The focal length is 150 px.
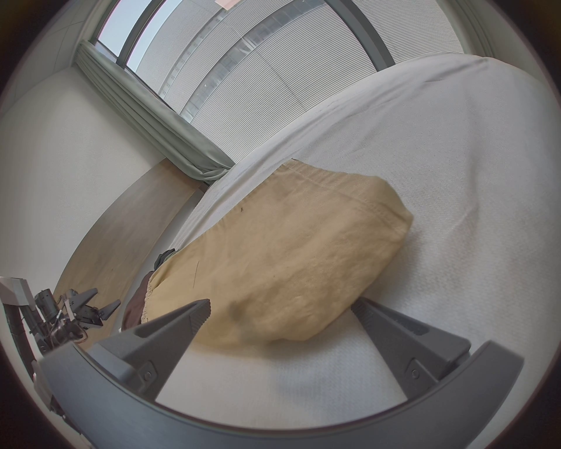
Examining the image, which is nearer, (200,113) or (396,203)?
(396,203)

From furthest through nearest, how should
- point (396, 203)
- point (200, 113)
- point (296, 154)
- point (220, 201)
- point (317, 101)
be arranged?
1. point (200, 113)
2. point (317, 101)
3. point (220, 201)
4. point (296, 154)
5. point (396, 203)

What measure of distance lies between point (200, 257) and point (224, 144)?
3.776 ft

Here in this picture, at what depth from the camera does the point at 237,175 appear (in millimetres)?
666

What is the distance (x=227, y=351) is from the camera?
0.376 feet

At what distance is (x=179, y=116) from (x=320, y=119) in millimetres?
1127

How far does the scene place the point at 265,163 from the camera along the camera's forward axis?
1.462 ft

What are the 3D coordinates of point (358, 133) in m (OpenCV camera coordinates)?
(0.126, -0.148, 0.205)

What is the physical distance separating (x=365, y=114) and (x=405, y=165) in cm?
20.8

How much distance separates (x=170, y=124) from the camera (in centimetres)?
84.1

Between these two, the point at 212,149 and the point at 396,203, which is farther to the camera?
the point at 212,149

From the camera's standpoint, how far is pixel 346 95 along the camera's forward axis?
0.481 metres

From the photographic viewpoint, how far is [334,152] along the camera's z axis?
0.214 meters

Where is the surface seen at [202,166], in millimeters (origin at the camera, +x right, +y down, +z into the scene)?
(-632, -470, 1095)

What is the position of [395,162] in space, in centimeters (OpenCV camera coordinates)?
(11.5, -6.2, 12.2)

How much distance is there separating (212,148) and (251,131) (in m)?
0.332

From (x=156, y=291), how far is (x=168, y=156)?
46.95 inches

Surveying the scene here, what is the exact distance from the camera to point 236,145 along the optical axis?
111.7cm

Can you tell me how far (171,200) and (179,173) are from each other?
0.894ft

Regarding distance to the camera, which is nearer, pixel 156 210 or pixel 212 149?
pixel 156 210

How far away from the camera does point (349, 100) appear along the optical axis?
1.220 ft

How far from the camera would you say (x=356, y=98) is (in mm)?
345

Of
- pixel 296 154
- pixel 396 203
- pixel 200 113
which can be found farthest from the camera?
pixel 200 113
